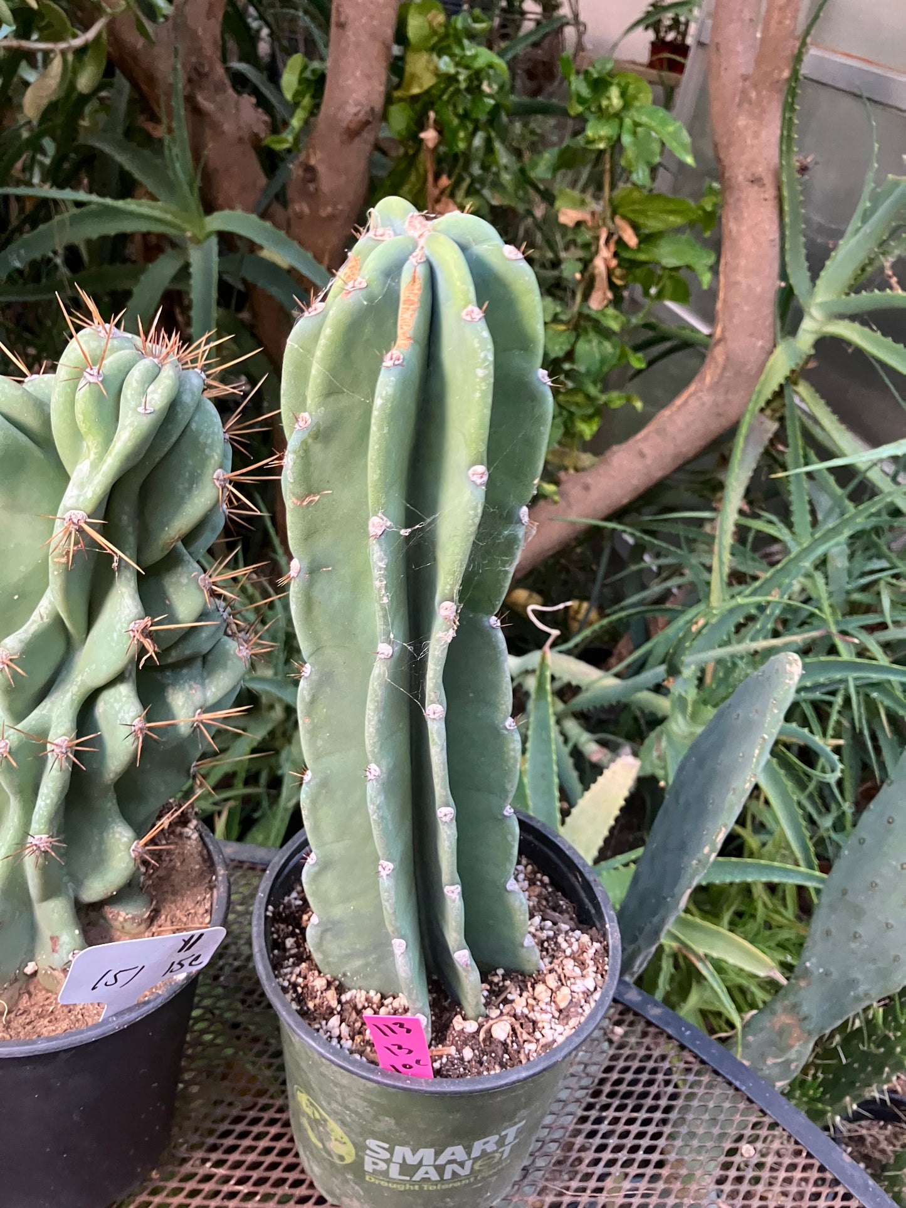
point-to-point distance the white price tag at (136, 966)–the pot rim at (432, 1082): 5.6 inches.
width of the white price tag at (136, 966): 1.0 inches.
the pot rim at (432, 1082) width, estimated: 6.2 inches.
